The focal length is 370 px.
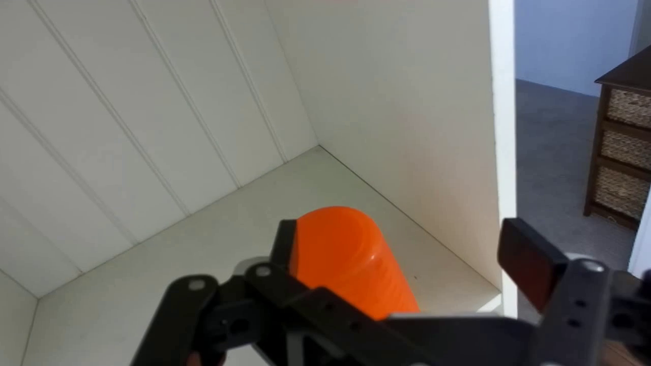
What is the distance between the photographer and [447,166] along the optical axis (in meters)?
0.22

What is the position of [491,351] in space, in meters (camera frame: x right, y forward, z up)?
(0.037, 0.084, -0.037)

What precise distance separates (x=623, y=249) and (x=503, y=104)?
2400 millimetres

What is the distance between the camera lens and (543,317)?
0.09 meters

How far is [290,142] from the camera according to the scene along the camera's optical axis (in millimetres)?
455

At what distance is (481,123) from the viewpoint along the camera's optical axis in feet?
0.57

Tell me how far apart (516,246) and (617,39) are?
3288 millimetres

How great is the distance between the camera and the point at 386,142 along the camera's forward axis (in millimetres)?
287

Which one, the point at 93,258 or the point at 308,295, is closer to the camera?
the point at 308,295

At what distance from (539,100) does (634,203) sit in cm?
154.0

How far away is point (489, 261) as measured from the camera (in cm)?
23.7

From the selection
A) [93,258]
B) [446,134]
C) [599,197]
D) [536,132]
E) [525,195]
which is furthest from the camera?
[536,132]

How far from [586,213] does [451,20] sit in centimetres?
255.0

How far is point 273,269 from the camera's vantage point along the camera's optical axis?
0.382 ft

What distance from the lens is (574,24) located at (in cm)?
281.2

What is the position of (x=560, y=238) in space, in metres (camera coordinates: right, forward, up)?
(1.350, 2.173, -0.308)

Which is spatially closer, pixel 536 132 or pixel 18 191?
pixel 18 191

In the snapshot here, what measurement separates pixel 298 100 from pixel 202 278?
0.35 meters

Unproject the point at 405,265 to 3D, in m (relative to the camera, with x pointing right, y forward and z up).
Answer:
(0.059, 0.287, -0.061)

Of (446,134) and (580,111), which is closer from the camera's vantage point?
(446,134)

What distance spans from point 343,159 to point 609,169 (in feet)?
7.07

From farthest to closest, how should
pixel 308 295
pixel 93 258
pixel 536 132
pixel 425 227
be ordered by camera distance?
pixel 536 132
pixel 93 258
pixel 425 227
pixel 308 295

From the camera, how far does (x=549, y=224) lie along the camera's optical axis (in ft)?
7.42
